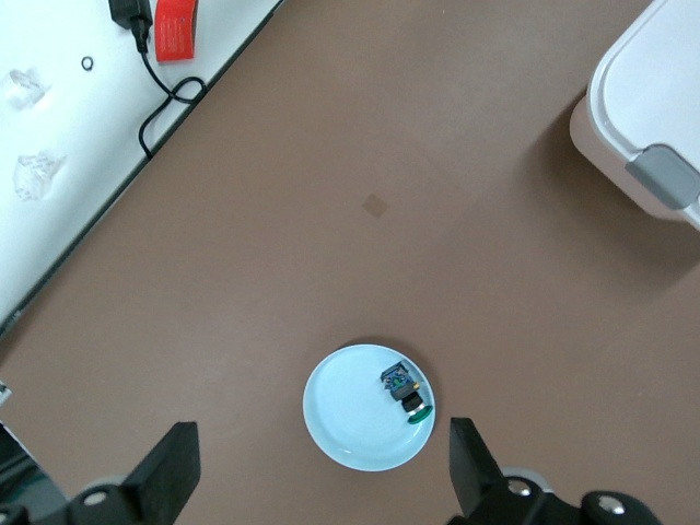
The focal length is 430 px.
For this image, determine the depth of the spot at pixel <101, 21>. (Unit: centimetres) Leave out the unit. 55.1
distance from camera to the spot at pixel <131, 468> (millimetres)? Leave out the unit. 669
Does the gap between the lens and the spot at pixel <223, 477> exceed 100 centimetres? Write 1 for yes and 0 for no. 0
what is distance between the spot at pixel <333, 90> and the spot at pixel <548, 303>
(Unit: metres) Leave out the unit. 0.407
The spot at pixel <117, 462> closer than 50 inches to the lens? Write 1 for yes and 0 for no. 1
